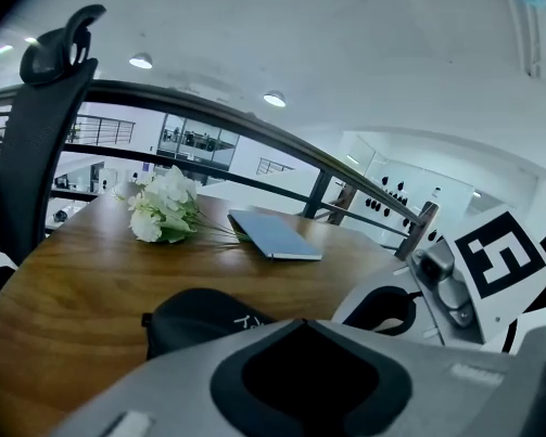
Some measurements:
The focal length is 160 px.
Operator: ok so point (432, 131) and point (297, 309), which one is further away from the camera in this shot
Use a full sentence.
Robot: Looking at point (432, 131) and point (297, 309), the one further back is point (432, 131).
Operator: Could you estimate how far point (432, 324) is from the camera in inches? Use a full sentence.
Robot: The distance between the lens and point (432, 324) is 2.8 inches.
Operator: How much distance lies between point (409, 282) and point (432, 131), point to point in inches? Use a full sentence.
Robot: The vector from point (409, 282) to point (432, 131) has a length of 101.2 inches.
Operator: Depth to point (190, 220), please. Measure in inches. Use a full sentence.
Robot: Point (190, 220) appears at a camera distance of 10.2 inches.
